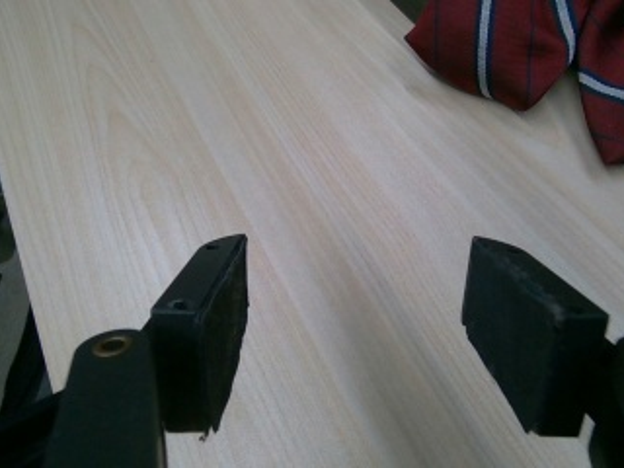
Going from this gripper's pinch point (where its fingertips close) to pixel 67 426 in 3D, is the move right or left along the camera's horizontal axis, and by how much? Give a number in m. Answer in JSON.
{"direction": "left", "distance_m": 0.040}

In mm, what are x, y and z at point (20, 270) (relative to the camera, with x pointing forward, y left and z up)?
(272, 187, -23)

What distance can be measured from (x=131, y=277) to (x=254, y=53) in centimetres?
13.3

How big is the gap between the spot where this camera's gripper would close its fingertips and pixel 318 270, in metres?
0.07

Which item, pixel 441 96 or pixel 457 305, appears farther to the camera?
pixel 441 96

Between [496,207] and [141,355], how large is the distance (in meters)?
0.15

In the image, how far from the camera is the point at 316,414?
0.16 meters

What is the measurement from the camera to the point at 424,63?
0.21m

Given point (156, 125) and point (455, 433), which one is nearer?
point (455, 433)

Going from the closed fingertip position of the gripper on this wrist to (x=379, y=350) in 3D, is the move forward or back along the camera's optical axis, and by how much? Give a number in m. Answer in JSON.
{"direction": "forward", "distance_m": 0.051}

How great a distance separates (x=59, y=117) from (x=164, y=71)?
0.212ft

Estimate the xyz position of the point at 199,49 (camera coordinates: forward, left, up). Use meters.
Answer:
(0.237, 0.063, 0.103)

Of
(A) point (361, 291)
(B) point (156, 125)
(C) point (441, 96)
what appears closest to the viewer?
(A) point (361, 291)

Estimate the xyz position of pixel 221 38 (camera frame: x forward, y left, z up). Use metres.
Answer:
(0.237, 0.051, 0.110)

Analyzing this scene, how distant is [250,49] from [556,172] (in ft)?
0.54

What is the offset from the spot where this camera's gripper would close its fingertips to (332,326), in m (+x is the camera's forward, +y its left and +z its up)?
(0.057, 0.002, -0.030)

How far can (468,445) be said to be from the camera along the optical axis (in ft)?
0.48

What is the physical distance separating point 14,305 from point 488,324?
28.8cm

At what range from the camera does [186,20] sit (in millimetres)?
247

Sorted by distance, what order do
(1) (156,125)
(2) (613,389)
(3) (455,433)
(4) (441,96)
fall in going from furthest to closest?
(1) (156,125) > (4) (441,96) > (3) (455,433) > (2) (613,389)

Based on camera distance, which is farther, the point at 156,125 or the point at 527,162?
the point at 156,125

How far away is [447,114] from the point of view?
19.4 centimetres

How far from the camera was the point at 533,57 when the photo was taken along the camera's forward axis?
17.2 centimetres

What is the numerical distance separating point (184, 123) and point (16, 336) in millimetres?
173

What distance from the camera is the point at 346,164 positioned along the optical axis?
19.4cm

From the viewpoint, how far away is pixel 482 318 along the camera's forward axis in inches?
3.72

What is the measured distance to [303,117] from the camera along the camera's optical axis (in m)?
0.21
